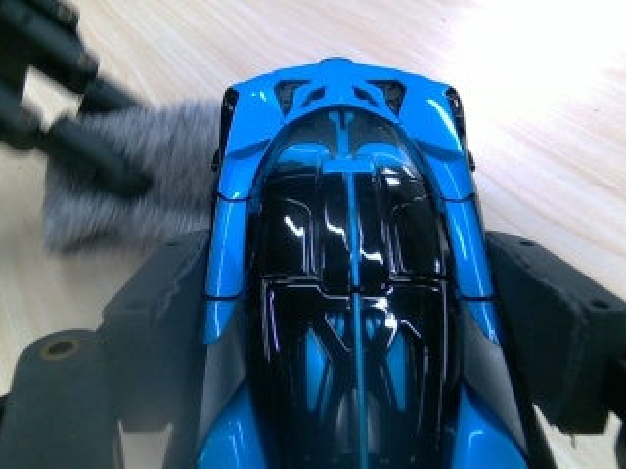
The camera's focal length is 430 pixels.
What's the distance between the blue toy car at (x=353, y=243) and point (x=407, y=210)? Approximately 0.013 metres.
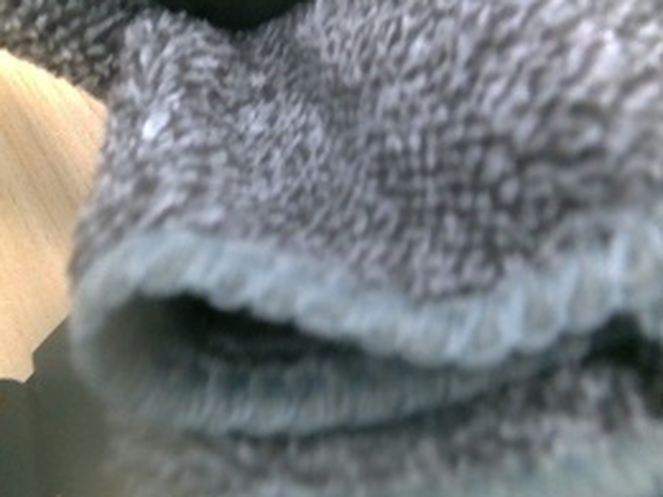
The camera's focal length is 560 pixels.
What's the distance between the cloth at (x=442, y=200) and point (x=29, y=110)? Approximately 0.122 metres.
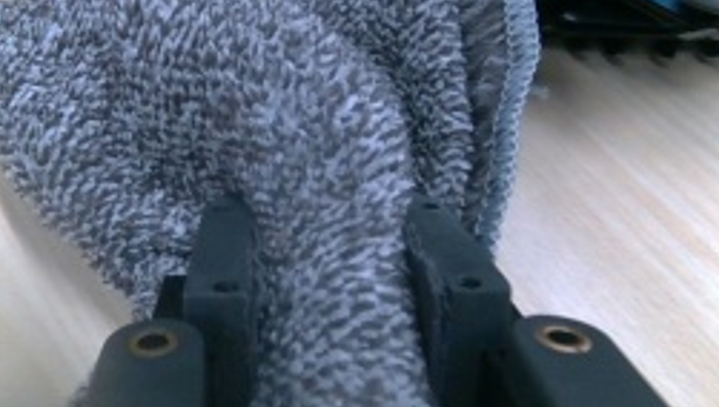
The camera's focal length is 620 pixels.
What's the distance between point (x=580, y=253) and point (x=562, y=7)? Approximately 0.051 metres.
